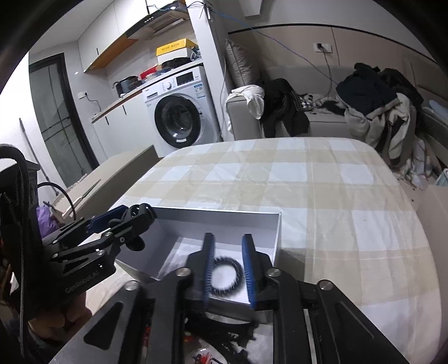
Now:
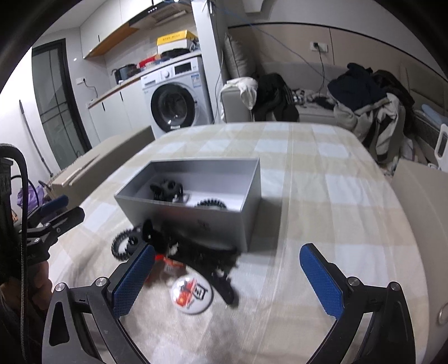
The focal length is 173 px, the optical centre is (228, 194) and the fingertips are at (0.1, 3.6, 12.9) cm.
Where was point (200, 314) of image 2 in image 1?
out of view
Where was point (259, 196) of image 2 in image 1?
[279, 248]
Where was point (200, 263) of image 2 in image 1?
[214, 338]
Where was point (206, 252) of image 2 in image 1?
[221, 327]
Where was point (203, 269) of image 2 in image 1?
[217, 343]
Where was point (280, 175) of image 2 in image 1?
[302, 216]
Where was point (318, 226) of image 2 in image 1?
[345, 286]
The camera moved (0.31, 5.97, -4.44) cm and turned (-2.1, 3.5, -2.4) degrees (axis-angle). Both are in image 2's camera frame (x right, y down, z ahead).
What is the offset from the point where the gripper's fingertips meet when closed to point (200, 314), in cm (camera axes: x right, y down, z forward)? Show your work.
Match in image 1: out of view, so can't triangulate
Estimated depth: about 13.4 cm
Right of the camera: about -2.7 cm
Down from the camera: about 11.4 cm
From the fingertips = (right, down, depth) - fingertips = (-2.7, 11.4, 13.4) - (0.1, 3.6, 12.9) = (-2.8, 7.8, 0.5) cm
Between the fingers? no
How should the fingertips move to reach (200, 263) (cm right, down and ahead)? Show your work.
Match in image 1: (214, 338)
Lens distortion: too large to triangulate
Estimated depth: about 16.8 cm
Right of the camera: about -3.0 cm
Down from the camera: about 7.3 cm
From the fingertips = (right, down, depth) - fingertips = (-3.0, 7.3, 16.8) - (0.1, 3.6, 12.9) = (-3.1, 3.7, 3.9) cm
Between the fingers? no
